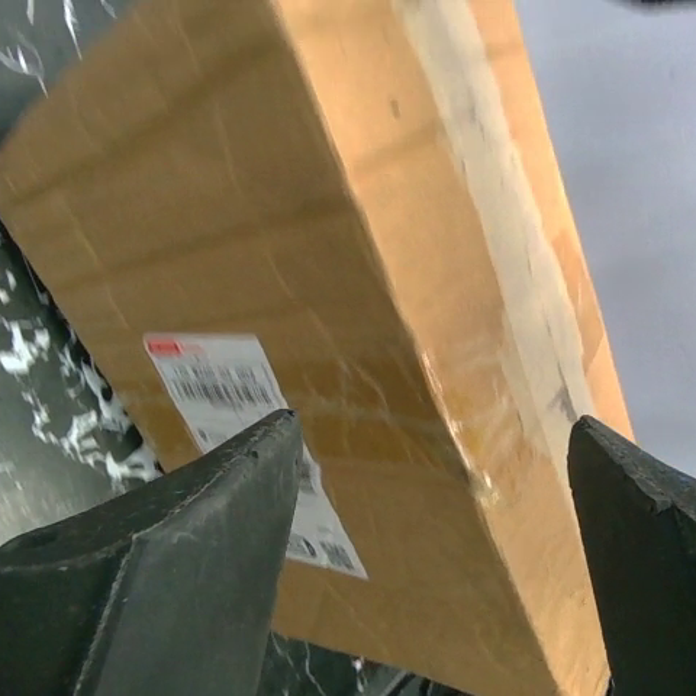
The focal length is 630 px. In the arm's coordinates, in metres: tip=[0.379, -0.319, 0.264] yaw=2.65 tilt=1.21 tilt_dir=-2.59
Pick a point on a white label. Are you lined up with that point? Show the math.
White label: pixel (216, 373)
Going straight down, the gripper lands at: (24, 410)
Offset right in the image: about 0.023 m
Offset up in the image: about 0.017 m
Image right, in the arm's axes = (cos(yaw), sin(yaw)) = (cos(2.65), sin(2.65)) = (-0.882, 0.472)
Image up, in the arm's axes = (-sin(yaw), cos(yaw)) = (-0.472, -0.882)
Move = offset right * image right + offset up * image up = 0.023 * (-0.882, 0.472) + 0.017 * (-0.472, -0.882) = (-0.028, -0.004) m
New position = tip + move = (0.379, -0.319) + (-0.028, -0.004) = (0.351, -0.323) m
Length of the move = sqrt((-0.028)^2 + (-0.004)^2) = 0.028 m
Lined up (within 0.02 m)? 0.028 >= 0.02, so no
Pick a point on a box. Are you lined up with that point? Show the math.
Box: pixel (271, 184)
Going straight down, the gripper lands at: (24, 410)
Offset right in the image: about -0.013 m, after correcting for the viewing angle (in raw pixels, the point is right of the landing spot)
Offset up in the image: about 0.065 m
Image right, in the arm's axes = (cos(yaw), sin(yaw)) = (cos(2.65), sin(2.65)) = (-0.882, 0.472)
Image up, in the arm's axes = (-sin(yaw), cos(yaw)) = (-0.472, -0.882)
Move = offset right * image right + offset up * image up = -0.013 * (-0.882, 0.472) + 0.065 * (-0.472, -0.882) = (-0.019, -0.063) m
New position = tip + move = (0.379, -0.319) + (-0.019, -0.063) = (0.360, -0.382) m
Length of the move = sqrt((-0.019)^2 + (-0.063)^2) = 0.066 m
Lined up (within 0.02 m)? 0.066 >= 0.02, so no
